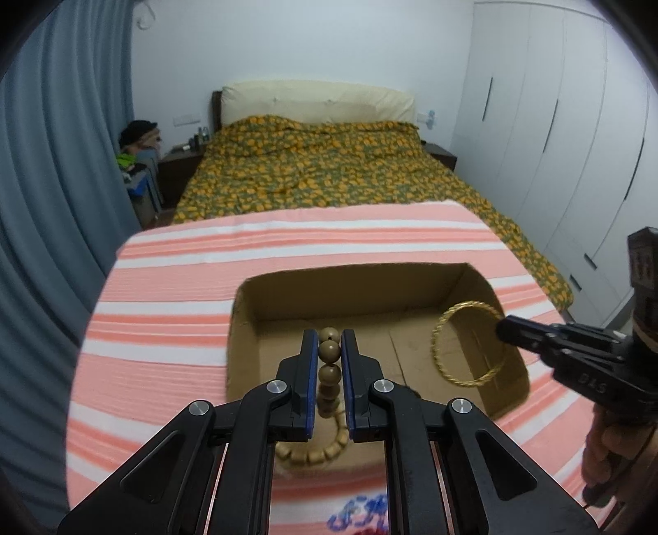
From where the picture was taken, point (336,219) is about 0.51 metres away.
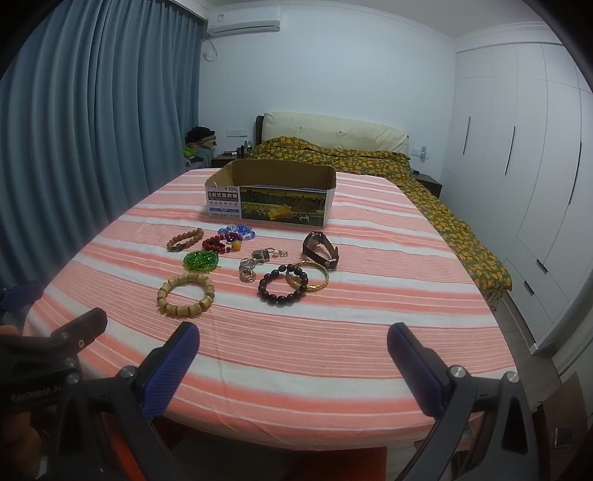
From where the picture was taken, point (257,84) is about 2.05 metres away.
